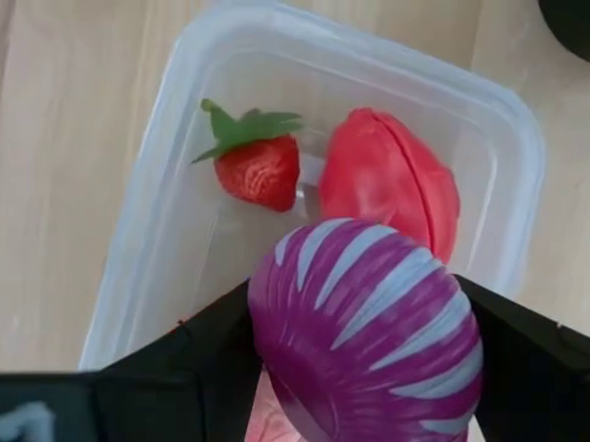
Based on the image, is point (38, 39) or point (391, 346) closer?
point (391, 346)

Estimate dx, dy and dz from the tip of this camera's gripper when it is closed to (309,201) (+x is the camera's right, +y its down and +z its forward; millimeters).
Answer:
(-10, -27, 62)

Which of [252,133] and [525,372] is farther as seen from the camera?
[252,133]

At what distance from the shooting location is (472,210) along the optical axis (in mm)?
180

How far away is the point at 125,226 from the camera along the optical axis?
6.40 inches

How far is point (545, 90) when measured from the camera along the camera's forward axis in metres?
0.182

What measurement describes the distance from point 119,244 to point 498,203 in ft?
0.552

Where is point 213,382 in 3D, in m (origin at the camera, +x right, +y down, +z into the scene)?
(-0.013, 0.026, 0.065)

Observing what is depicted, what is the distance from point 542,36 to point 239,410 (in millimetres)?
206

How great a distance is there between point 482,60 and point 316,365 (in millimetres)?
167

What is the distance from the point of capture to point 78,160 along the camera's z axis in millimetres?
159

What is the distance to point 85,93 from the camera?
0.158 metres

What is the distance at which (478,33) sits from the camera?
0.177m

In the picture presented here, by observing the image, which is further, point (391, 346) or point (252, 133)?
point (252, 133)

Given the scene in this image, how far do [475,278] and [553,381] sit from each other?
131 mm

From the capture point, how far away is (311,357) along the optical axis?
0.072 meters

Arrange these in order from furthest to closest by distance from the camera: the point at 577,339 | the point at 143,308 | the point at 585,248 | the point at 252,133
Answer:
the point at 585,248 → the point at 143,308 → the point at 252,133 → the point at 577,339

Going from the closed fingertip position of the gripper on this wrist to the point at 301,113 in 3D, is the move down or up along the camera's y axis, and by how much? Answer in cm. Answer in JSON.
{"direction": "up", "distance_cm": 6.5}

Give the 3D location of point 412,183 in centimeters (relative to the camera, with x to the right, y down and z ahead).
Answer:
(3.9, -1.2, 13.0)

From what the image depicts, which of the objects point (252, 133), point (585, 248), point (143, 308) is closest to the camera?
point (252, 133)

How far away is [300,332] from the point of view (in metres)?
0.073

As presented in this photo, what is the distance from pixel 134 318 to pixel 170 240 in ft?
0.116

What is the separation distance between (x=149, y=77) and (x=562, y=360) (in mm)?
163

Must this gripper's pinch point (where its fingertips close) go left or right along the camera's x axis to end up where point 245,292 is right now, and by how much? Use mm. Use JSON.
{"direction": "left", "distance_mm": 27}

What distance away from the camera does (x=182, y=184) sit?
164 millimetres

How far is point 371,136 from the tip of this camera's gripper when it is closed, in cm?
5.6

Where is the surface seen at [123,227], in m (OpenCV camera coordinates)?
(-0.069, 0.003, 0.162)
